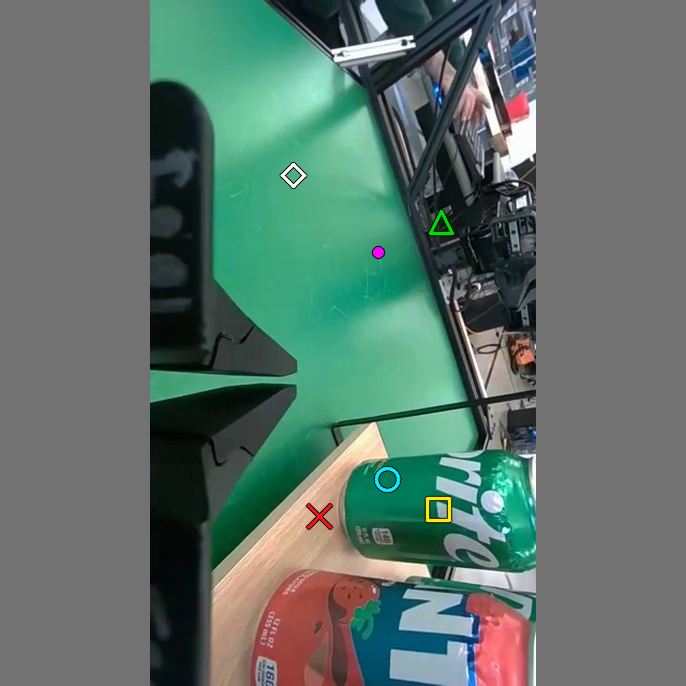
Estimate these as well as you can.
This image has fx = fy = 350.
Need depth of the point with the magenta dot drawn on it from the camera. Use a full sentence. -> The distance between the lens and the point with the magenta dot drawn on it is 516 mm.
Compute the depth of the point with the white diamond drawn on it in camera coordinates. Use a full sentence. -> The z-distance from the camera to the point with the white diamond drawn on it is 379 mm.
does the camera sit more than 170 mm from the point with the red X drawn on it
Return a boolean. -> True
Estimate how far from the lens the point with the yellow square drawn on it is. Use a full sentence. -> Relative to the camera, the point with the yellow square drawn on it sits at a depth of 193 mm.
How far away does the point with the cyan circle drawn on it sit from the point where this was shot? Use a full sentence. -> Judging by eye, the point with the cyan circle drawn on it is 224 mm from the camera.
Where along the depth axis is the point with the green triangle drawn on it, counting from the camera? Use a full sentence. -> The camera's distance to the point with the green triangle drawn on it comes out to 1070 mm.
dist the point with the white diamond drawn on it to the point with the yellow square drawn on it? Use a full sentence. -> The point with the yellow square drawn on it lies at a distance from the point with the white diamond drawn on it of about 353 mm.
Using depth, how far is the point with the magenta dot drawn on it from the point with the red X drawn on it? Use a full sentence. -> The distance of the point with the magenta dot drawn on it from the point with the red X drawn on it is about 392 mm.
